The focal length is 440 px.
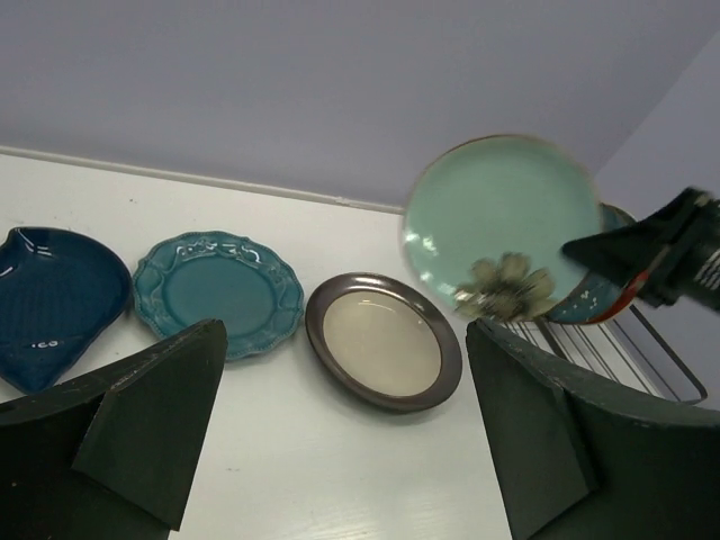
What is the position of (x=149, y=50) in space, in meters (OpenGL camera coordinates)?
(-0.283, 0.299, -0.575)

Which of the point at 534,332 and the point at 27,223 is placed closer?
the point at 27,223

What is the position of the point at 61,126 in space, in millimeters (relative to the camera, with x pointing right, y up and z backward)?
(-427, 212, -616)

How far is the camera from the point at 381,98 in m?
0.713

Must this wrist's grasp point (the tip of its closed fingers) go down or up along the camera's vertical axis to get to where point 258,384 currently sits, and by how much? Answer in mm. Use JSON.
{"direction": "down", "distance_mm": 103}

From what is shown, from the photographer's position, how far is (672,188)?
82.7 cm

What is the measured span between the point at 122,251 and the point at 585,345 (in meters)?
0.754

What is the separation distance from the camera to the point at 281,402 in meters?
0.483

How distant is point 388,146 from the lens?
786 mm

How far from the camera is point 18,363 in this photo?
0.388 meters

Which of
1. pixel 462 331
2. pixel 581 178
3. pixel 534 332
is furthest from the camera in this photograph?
pixel 534 332

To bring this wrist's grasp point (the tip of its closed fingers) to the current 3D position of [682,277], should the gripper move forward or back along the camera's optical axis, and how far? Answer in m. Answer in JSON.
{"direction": "forward", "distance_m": 0.207}

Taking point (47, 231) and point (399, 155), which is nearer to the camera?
point (47, 231)

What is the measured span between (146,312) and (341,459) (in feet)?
0.865

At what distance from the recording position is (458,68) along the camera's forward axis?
0.708 metres

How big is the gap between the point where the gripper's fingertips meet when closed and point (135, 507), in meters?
0.079

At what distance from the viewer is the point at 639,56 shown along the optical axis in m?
0.775

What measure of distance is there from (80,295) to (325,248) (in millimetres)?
344

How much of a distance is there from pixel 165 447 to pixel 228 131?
661 millimetres

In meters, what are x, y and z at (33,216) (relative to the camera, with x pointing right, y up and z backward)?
(-0.403, 0.073, -0.531)

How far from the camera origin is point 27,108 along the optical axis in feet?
1.928

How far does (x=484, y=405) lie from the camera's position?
0.134 m

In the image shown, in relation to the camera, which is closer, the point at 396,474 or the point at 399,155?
the point at 396,474

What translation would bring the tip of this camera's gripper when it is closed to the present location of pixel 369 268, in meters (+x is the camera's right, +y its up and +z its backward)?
(0.016, 0.029, -0.556)

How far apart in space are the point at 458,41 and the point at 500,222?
0.370 meters

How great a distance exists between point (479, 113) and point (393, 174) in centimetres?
18.8

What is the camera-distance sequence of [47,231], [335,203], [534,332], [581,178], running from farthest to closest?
[335,203] → [534,332] → [47,231] → [581,178]
